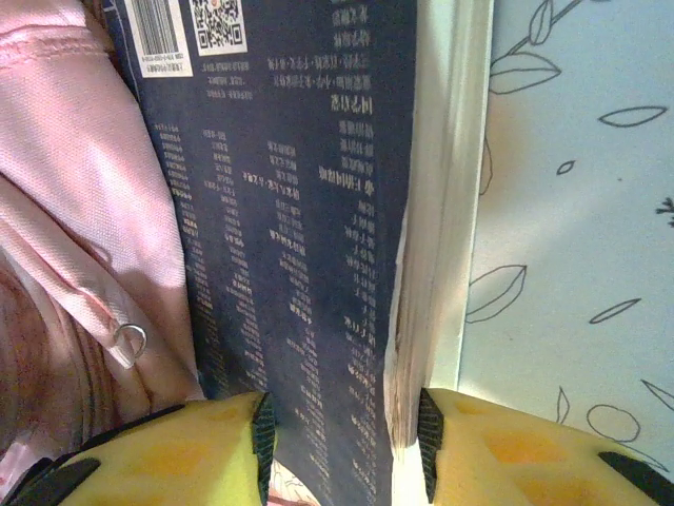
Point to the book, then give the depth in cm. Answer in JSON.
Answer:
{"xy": [295, 211], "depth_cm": 9.3}

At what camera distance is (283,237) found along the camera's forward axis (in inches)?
3.92

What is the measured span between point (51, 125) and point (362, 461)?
0.130 m

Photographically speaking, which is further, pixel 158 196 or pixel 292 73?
pixel 158 196

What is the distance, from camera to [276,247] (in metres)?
0.103

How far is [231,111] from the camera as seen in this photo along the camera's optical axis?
9.8cm

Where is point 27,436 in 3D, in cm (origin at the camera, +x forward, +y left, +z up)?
(15.3, 11.7, -6.9)

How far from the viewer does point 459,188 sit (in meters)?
0.076

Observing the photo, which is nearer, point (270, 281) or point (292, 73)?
point (292, 73)

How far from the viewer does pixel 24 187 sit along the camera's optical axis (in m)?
0.123

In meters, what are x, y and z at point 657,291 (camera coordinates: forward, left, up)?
(0.064, -0.050, -0.006)

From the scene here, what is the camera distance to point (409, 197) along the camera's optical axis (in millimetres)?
72

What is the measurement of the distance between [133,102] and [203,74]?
4.7 cm

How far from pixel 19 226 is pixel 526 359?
0.470ft

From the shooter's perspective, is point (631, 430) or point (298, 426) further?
point (298, 426)

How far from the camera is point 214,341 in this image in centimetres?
15.4

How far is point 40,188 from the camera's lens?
124mm
